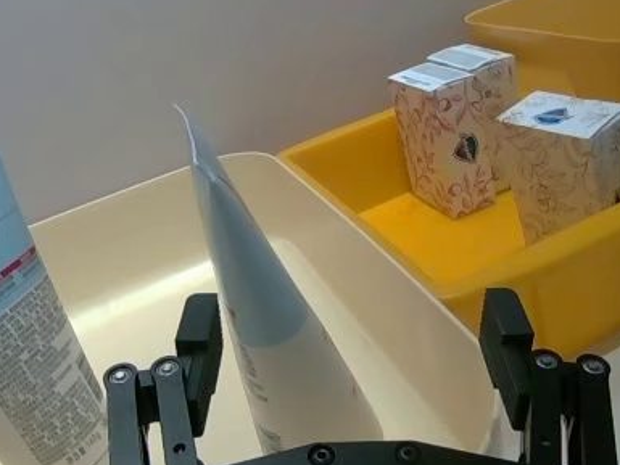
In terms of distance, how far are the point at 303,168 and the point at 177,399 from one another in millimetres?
331

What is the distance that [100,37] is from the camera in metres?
0.423

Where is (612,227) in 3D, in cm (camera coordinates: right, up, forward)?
(13.3, 0.2, 27.4)

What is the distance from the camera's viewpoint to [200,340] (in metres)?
0.165

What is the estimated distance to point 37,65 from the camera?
0.417m

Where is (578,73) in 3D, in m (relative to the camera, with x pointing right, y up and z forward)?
(0.167, 0.099, 0.382)

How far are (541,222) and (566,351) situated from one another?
2.98 inches

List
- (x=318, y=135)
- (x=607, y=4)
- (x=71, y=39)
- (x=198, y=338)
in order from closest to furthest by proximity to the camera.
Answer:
1. (x=198, y=338)
2. (x=71, y=39)
3. (x=318, y=135)
4. (x=607, y=4)

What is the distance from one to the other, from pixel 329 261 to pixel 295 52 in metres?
0.176

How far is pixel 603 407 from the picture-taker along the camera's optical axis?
146 mm

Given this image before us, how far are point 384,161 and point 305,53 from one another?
10.2 cm

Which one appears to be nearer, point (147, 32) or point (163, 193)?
point (147, 32)

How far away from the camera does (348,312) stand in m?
0.383

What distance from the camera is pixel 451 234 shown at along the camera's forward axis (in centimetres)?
43.8

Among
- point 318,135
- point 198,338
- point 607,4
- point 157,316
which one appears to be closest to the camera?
point 198,338

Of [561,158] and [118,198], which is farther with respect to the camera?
[118,198]

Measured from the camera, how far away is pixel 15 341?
271 mm

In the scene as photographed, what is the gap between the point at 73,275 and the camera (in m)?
0.466

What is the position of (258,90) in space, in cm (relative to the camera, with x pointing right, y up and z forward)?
(-3.8, 10.7, 47.2)

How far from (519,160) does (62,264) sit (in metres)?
0.322

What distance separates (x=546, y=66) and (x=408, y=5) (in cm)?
13.1

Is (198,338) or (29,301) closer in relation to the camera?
(198,338)

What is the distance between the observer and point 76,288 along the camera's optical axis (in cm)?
46.9
